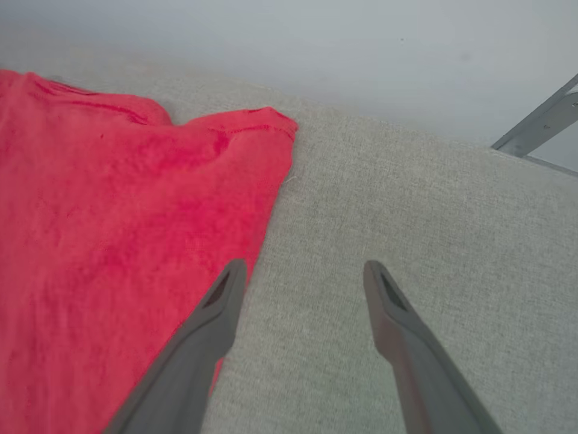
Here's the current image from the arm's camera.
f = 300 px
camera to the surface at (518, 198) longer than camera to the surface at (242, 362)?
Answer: Yes.
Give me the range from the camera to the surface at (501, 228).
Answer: Roughly 213 millimeters.
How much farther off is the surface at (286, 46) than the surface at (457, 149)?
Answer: Roughly 104 millimeters.
